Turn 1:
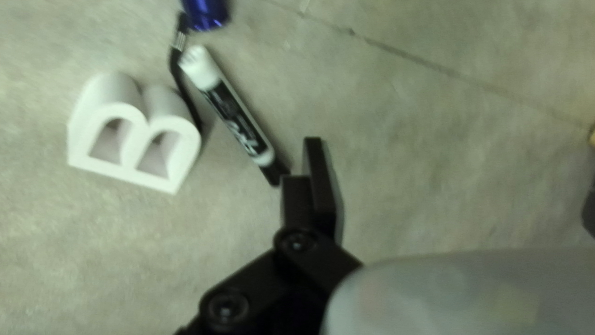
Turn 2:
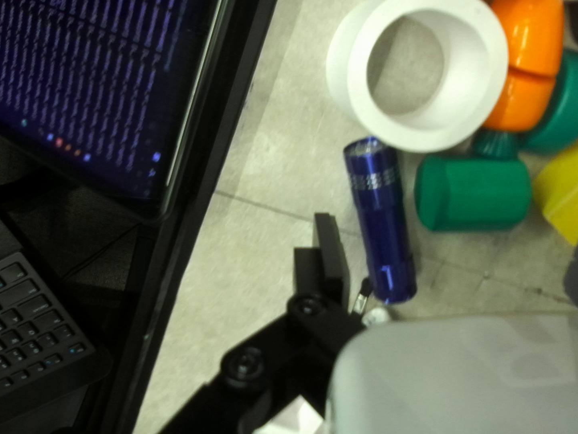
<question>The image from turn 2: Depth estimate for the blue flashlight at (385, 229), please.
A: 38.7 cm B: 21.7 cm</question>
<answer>B: 21.7 cm</answer>
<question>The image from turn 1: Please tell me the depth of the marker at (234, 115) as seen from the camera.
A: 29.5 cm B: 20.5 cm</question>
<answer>A: 29.5 cm</answer>
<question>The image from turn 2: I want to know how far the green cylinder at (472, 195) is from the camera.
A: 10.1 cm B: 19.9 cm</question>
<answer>B: 19.9 cm</answer>
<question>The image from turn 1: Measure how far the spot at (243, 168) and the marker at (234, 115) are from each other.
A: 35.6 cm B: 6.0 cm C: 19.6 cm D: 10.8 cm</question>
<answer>B: 6.0 cm</answer>
